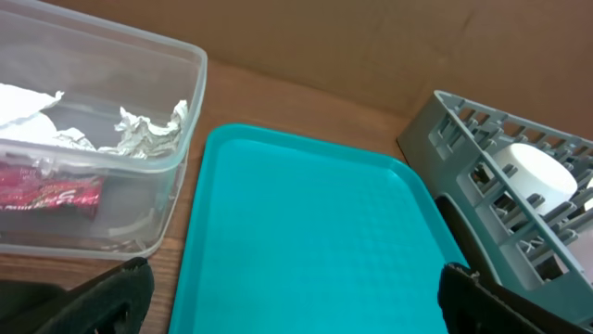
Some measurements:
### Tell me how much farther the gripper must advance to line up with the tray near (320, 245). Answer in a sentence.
The forward offset of the tray near (320, 245) from the gripper's fingertips along the tool axis is 17.0 cm.

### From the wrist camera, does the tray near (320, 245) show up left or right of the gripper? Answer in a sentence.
Compared with the jaws, the tray near (320, 245) is off to the right.

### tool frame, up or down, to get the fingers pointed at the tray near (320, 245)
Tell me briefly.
It's down in the gripper's frame.

